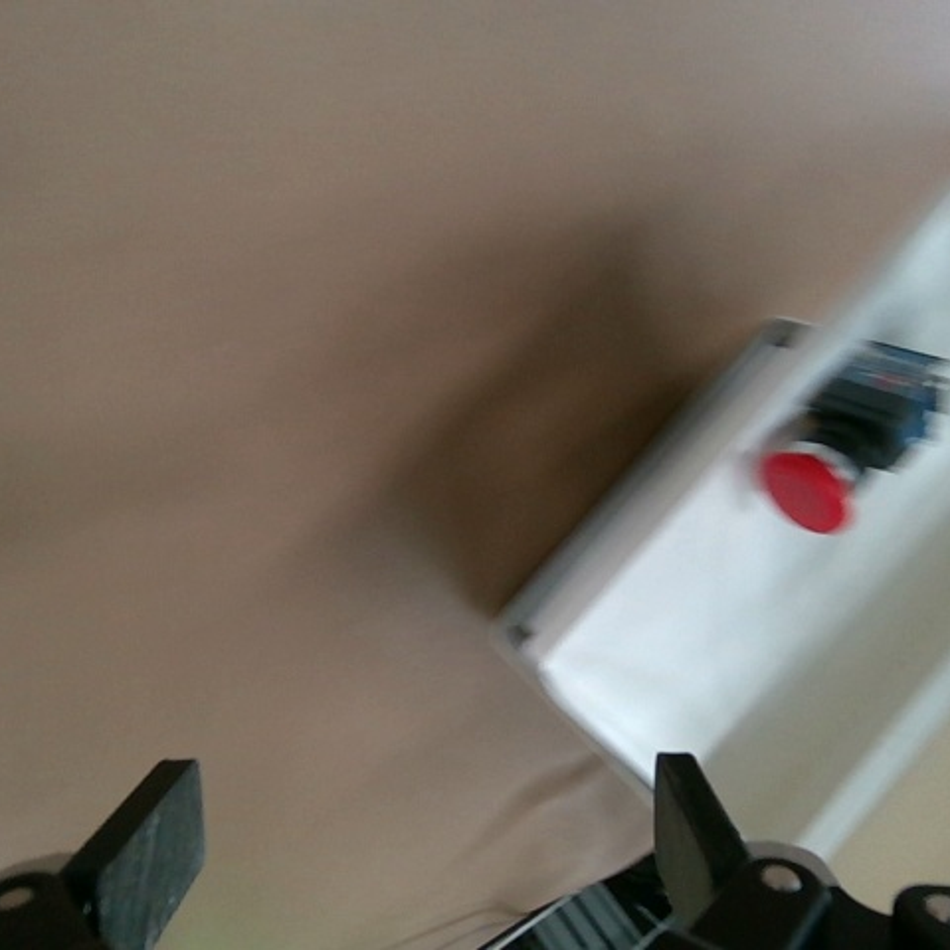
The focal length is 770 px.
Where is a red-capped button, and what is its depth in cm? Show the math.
Location: (812, 493)
Edge pixels: (769, 455), (845, 521)
Apparent span = √((845 - 769)² + (521 - 455)²) = 101 px
True span ≈ 3.8 cm
Distance from the camera = focal length · true span / apparent span = 770 · 3.8 / 101 = 29.0 cm
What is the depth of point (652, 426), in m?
0.495
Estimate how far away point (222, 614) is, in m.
0.376
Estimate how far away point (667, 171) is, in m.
0.400
